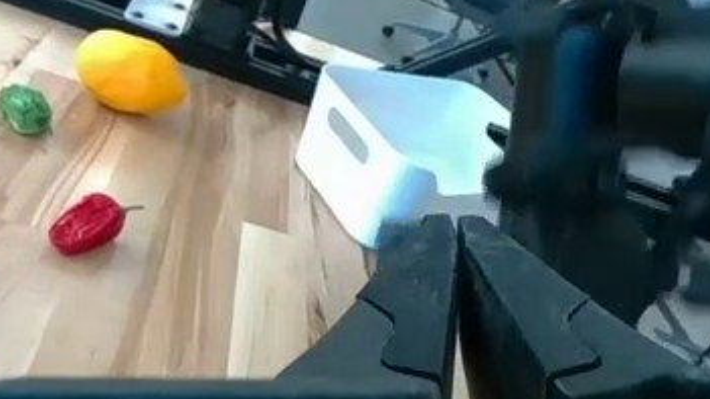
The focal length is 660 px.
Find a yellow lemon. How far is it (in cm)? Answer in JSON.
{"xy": [128, 69], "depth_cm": 46.0}
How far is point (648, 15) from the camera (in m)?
0.288
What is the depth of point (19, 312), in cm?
30.7
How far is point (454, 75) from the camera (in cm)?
63.2
